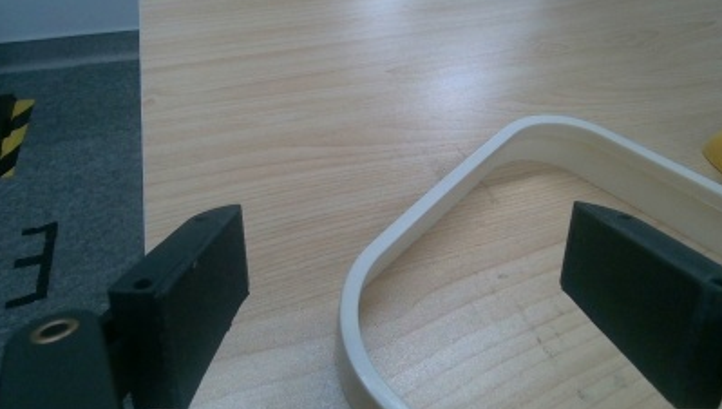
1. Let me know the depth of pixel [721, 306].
~6.2 cm
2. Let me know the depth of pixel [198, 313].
~7.2 cm
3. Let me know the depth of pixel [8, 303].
~77.7 cm
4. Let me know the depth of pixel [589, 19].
~34.7 cm
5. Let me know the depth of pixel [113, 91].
~119.0 cm
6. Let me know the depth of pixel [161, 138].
~22.3 cm
